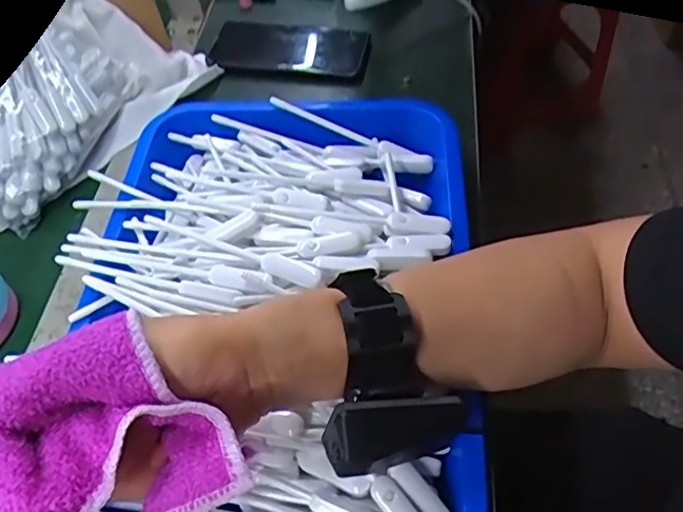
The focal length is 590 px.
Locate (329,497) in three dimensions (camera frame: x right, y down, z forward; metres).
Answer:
(-0.007, 0.131, 0.323)

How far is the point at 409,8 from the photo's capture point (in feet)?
2.122

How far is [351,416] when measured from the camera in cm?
28.7

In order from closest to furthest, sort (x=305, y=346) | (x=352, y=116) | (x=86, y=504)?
(x=86, y=504), (x=305, y=346), (x=352, y=116)

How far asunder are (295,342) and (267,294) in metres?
0.099

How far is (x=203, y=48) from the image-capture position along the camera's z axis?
623 millimetres

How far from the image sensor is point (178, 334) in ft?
0.870

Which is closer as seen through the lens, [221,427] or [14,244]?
[221,427]

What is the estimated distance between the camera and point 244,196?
0.452 metres

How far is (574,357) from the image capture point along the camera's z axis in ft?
1.122

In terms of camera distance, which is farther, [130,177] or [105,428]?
[130,177]

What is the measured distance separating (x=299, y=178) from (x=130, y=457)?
0.836 ft

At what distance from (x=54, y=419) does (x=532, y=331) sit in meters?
0.246

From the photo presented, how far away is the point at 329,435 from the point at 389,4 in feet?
1.628

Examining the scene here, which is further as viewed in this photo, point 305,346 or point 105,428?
point 305,346

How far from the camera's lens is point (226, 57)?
2.055 feet

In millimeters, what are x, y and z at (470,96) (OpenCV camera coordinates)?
(125, -154, 575)

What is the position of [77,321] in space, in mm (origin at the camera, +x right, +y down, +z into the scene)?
(-178, 44, 401)

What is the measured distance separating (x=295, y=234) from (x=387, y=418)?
0.171m

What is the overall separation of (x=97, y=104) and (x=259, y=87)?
15.8 cm

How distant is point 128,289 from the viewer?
1.309 ft

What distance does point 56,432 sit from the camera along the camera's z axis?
9.85 inches

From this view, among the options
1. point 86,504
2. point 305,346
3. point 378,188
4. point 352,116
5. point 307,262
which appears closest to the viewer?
point 86,504
